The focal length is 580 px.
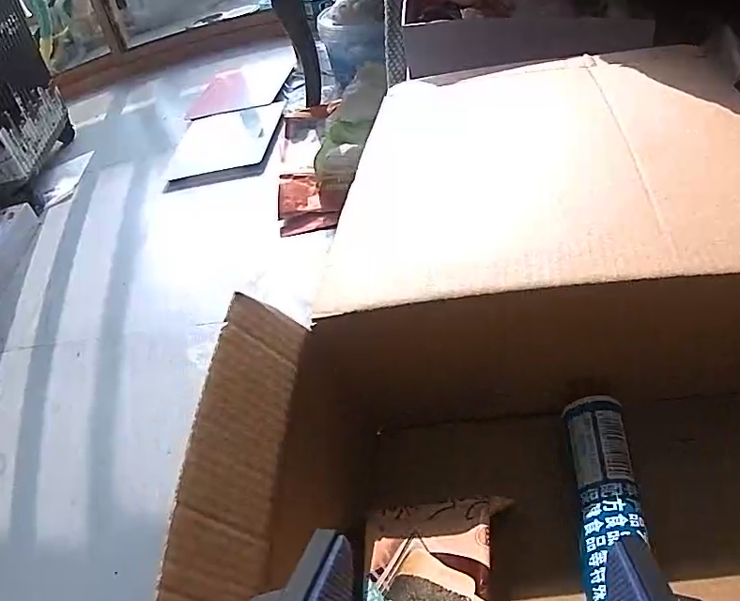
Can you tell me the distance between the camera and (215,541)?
0.156 m

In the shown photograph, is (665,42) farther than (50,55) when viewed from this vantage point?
No

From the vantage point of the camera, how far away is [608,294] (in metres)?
0.201

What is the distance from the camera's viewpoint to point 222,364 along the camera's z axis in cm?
18.7

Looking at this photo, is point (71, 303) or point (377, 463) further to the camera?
point (71, 303)

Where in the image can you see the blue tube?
(593, 555)

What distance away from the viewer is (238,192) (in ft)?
3.757

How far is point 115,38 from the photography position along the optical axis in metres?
1.734

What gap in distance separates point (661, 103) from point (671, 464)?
0.656 feet

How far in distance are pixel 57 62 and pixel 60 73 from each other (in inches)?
7.71

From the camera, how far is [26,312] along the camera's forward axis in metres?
1.089

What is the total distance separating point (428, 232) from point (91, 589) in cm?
73.3

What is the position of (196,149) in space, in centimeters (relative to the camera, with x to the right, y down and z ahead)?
(-41.9, -36.5, 130.5)

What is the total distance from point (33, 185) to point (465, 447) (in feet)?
4.974

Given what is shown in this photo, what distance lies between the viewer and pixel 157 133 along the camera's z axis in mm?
1433

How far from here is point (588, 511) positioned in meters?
0.199

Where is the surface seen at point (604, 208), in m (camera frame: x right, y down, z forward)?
(0.097, -0.041, 0.227)
